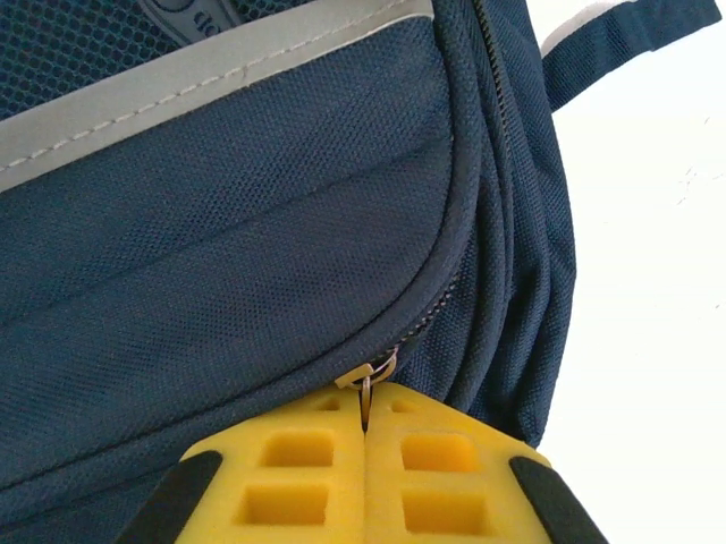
Say how much deeper pixel (661, 239) sits than pixel (496, 143).
Roughly 4.0 in.
Distance, pixel (475, 339) to pixel (692, 404)?
Roughly 6.2 in.
Distance of pixel (692, 404) from the lens?
Roughly 7.6 in.
distance from camera to pixel (475, 376)?
Roughly 4.1 in.
Is pixel (666, 372) further away from the camera than pixel (458, 333)? Reply YES or NO.
YES.
